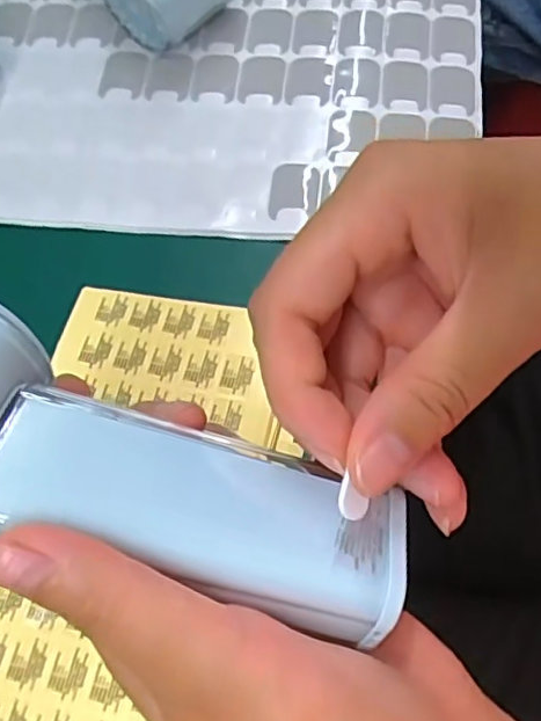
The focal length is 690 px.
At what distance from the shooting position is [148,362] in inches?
12.64

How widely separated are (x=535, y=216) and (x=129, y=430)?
0.110 meters

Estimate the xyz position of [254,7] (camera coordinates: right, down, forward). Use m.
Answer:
(-0.009, -0.207, 0.403)

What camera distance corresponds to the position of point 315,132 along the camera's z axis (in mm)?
363

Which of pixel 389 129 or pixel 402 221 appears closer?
pixel 402 221

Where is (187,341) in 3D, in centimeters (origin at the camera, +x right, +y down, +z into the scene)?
(-3.9, -0.9, 32.4)

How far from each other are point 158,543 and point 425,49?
0.328 meters

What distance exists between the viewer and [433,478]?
17.2 cm

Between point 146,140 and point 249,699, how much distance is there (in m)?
0.304

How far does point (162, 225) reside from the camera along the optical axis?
0.351 meters

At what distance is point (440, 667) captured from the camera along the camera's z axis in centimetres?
17.7

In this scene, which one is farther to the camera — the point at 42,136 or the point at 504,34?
the point at 504,34

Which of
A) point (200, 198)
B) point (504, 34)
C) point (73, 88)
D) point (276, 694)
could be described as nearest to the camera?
point (276, 694)

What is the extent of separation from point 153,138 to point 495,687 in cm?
37.2

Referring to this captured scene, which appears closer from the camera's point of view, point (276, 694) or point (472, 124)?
point (276, 694)

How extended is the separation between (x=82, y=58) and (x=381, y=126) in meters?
0.178

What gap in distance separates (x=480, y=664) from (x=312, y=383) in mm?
329

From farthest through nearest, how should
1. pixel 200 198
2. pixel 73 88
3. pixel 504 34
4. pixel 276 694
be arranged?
pixel 504 34 → pixel 73 88 → pixel 200 198 → pixel 276 694

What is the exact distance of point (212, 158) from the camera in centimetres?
36.6

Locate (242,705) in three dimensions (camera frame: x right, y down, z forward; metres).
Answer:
(-0.006, 0.070, 0.143)

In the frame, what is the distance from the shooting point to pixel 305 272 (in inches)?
6.31

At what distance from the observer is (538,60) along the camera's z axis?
63.0 centimetres

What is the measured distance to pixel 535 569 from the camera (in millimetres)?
399
